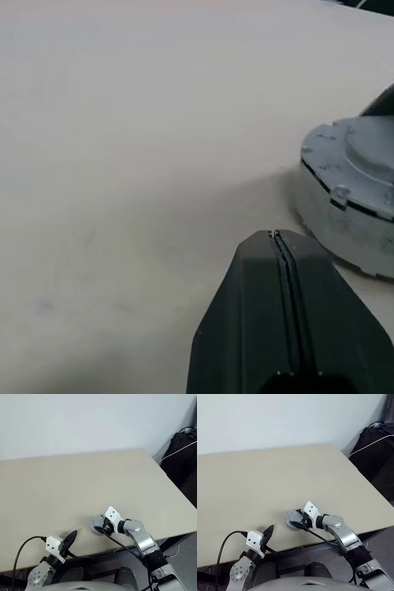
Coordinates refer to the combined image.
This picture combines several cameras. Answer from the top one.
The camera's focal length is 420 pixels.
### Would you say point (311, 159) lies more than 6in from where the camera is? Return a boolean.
true

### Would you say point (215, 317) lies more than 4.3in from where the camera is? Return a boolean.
false

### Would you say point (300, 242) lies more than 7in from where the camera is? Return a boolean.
false

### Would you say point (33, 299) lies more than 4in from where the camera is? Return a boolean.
true

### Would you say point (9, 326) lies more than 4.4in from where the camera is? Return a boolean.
true

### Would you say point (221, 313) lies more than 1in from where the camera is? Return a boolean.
true

